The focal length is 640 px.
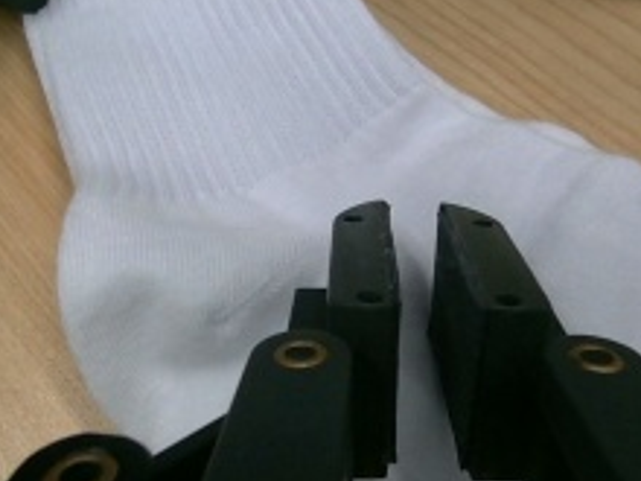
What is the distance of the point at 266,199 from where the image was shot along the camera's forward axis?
119mm

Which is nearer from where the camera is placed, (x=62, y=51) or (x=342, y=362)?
(x=342, y=362)

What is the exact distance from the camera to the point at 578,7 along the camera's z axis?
15.1cm

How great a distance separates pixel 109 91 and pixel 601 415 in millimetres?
120

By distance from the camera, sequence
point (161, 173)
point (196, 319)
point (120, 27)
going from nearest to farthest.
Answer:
point (196, 319) → point (161, 173) → point (120, 27)

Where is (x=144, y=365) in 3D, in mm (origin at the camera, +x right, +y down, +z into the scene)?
(-27, 19, 100)

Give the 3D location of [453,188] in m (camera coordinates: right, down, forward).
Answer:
(0.024, -0.009, 0.113)

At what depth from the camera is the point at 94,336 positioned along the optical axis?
0.334 ft

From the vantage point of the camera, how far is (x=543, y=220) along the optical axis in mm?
109

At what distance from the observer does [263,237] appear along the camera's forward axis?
0.356 feet

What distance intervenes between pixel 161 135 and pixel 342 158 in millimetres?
38

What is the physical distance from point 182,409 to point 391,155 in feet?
0.19

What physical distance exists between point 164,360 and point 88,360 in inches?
0.48

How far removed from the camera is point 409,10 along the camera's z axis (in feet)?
0.51

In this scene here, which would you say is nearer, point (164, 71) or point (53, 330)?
point (53, 330)

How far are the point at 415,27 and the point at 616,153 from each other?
5.7 cm

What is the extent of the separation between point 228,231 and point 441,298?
4.0cm

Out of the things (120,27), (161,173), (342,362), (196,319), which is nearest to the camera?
(342,362)

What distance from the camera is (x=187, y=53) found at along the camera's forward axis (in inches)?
5.74

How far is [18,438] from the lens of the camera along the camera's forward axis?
0.11 metres

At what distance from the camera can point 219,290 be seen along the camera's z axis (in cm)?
10.2

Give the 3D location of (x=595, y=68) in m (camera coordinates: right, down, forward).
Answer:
(0.063, -0.039, 0.141)

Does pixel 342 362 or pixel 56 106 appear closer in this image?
pixel 342 362
